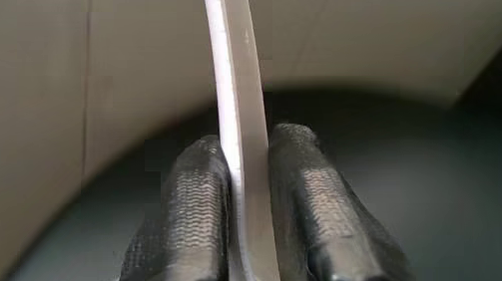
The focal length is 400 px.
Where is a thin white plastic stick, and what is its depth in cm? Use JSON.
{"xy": [241, 104], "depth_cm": 9.0}
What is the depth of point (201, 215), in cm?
6.4
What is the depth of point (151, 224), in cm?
6.7
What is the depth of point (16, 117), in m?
0.286
